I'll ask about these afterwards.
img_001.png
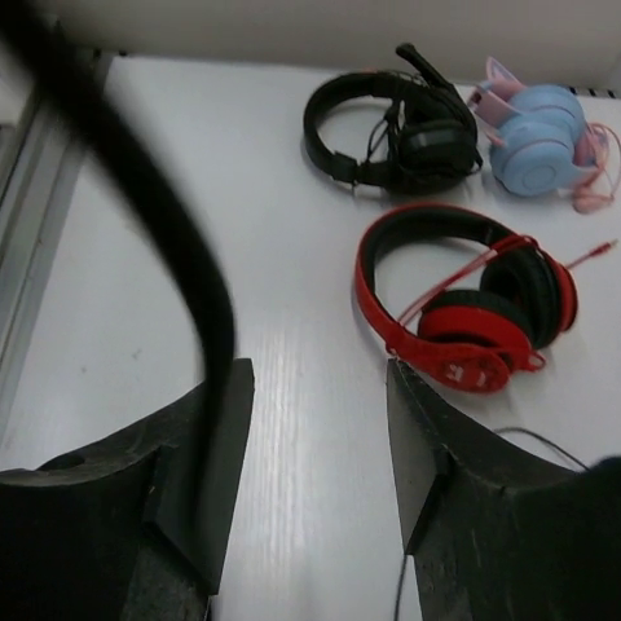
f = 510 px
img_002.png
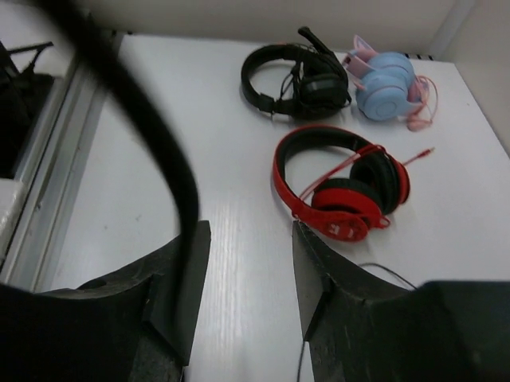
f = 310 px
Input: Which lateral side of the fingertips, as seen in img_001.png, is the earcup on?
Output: right
